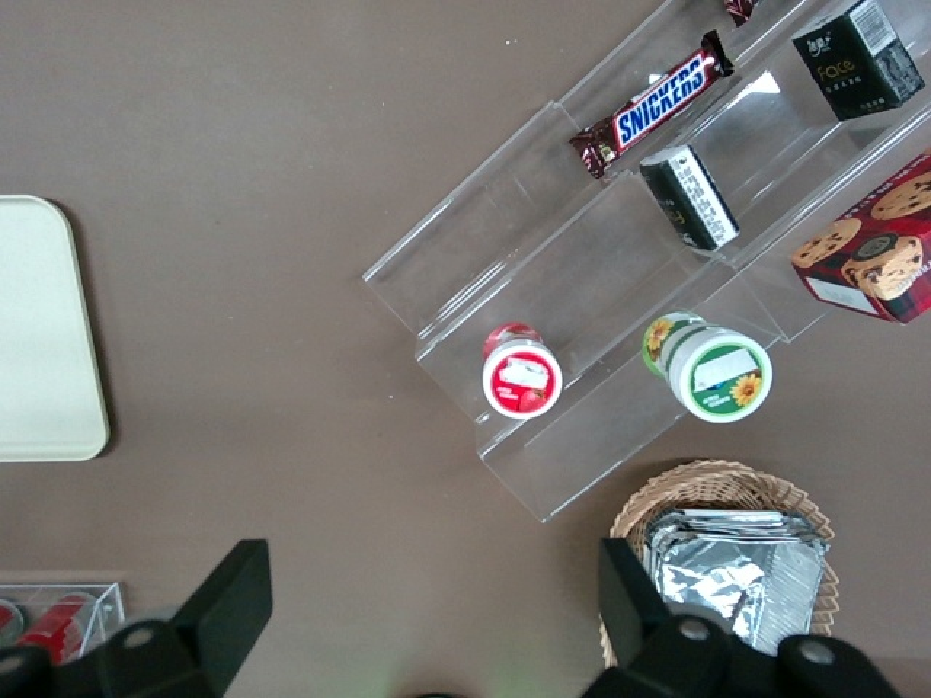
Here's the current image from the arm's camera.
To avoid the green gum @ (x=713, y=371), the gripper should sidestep left.
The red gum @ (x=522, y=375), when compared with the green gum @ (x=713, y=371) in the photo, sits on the left.
